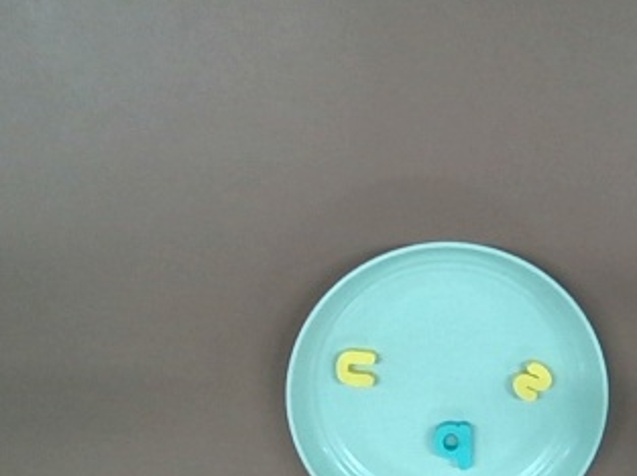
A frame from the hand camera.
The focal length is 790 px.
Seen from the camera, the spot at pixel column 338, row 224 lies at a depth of 496 mm.
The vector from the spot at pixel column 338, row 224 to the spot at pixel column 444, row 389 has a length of 125 mm.
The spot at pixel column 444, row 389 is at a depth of 495 mm.
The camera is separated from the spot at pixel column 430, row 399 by 497 mm.
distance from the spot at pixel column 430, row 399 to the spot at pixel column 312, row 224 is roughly 134 mm
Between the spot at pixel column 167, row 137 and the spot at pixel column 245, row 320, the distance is 123 mm.
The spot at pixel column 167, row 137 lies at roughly 505 mm from the camera.
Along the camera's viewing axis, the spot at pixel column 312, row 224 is 499 mm out.
